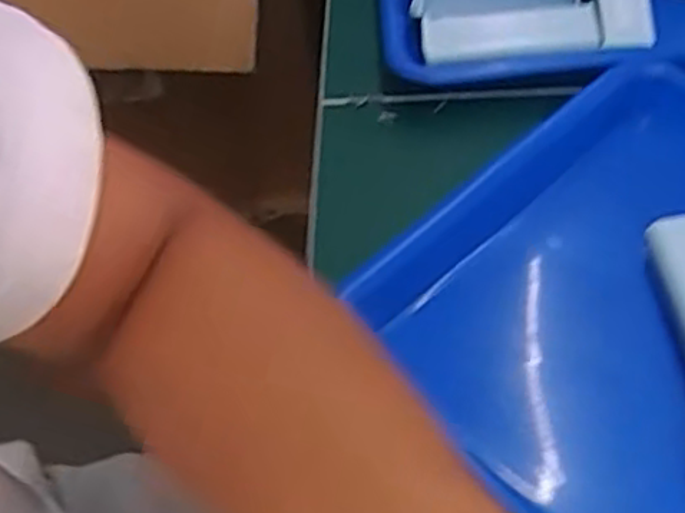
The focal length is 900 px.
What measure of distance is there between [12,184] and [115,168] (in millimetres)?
51

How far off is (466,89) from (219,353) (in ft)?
0.880

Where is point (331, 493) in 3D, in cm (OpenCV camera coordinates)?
(-0.2, 7.1, 27.8)

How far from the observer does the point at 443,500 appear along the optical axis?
0.258m

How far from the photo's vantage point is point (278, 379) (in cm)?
28.8

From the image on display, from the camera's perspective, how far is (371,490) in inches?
10.53

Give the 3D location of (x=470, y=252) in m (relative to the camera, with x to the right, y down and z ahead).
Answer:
(0.066, -0.002, 0.452)

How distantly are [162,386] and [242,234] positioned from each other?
6.1 centimetres

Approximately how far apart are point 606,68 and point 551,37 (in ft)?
0.122

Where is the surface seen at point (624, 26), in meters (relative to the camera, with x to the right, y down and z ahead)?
(0.160, -0.131, 0.486)

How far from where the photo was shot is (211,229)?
1.074 ft

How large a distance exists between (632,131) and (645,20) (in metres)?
0.073

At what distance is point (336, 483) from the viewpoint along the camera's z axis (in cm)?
27.6

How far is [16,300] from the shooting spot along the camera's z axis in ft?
0.914

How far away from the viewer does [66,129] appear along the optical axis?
0.280 m

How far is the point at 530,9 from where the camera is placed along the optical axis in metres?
0.501

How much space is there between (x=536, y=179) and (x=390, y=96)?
10.7 cm

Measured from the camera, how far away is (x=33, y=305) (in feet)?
0.926
